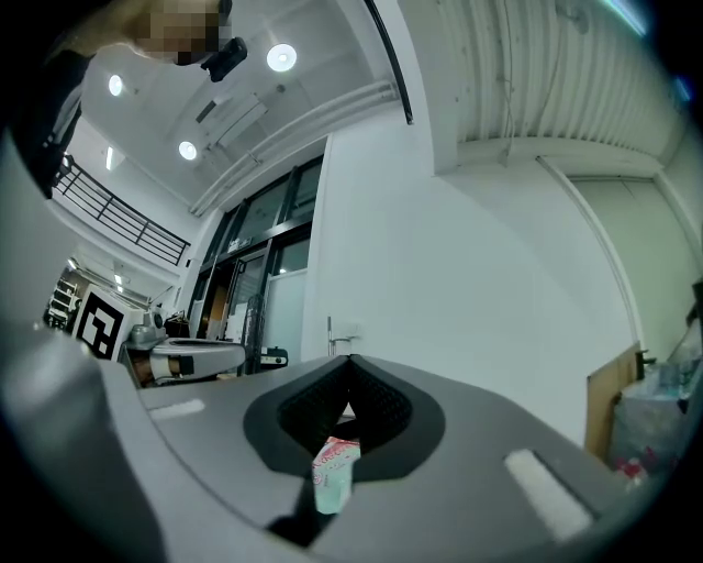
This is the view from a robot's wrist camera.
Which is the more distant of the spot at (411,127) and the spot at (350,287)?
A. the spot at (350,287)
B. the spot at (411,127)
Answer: B
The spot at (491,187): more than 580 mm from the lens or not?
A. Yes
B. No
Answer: A
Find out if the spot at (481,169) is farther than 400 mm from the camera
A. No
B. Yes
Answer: B
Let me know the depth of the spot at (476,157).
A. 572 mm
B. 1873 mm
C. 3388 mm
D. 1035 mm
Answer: D
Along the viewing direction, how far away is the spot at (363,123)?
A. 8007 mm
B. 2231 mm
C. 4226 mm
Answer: B
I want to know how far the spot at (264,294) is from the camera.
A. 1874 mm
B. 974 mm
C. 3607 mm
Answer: A
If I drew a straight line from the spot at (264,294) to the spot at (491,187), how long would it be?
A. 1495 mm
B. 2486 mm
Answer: B
